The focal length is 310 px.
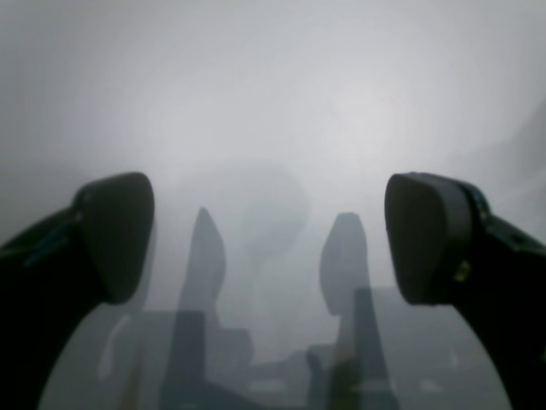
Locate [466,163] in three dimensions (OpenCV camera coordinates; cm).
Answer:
(8.9, -1.9, 14.0)

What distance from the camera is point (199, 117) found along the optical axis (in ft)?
0.50

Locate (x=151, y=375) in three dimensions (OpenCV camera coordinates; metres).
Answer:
(-0.058, 0.081, 0.147)

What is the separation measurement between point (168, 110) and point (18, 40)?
95 millimetres

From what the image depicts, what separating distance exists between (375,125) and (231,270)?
3.79 inches

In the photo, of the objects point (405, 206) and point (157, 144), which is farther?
point (157, 144)

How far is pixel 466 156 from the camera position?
0.461ft

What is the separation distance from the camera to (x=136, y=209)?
0.09m

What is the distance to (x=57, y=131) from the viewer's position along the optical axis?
161mm

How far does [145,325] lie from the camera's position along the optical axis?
5.85 inches

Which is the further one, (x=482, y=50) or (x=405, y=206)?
(x=482, y=50)

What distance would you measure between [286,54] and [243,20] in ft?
0.09

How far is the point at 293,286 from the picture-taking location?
5.63 inches

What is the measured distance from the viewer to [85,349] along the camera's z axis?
15.0 cm

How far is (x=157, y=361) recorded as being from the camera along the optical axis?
0.15 metres

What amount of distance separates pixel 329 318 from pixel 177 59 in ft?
0.48

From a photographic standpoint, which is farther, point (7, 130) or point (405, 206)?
point (7, 130)

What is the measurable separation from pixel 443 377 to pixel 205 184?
0.14 m

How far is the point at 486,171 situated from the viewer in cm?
13.9

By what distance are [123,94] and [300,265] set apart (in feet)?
0.40

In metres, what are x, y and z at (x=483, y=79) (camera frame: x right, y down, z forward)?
(0.098, -0.059, 0.143)
